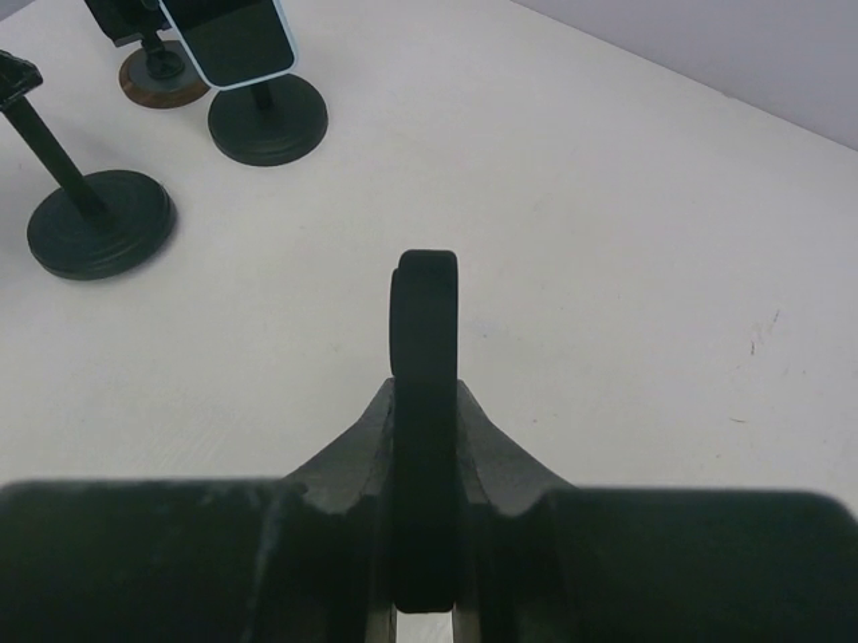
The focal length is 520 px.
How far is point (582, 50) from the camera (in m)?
0.586
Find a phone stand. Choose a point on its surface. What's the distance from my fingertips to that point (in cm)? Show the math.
Where the fingertips would meet: at (425, 390), depth ≈ 14.9 cm
Phone stand: at (266, 123), depth ≈ 48.6 cm
Forward = object depth - fingertip depth = 48.6 - 14.9 = 33.7 cm
Right of the fingertips ≈ -15.2 cm
Down from the fingertips ≈ -20.9 cm
Straight-line distance = √(forward² + right² + down²) = √(33.7² + (-15.2)² + (-20.9)²) = 42.5 cm
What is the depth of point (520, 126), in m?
0.527
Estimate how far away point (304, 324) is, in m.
0.419
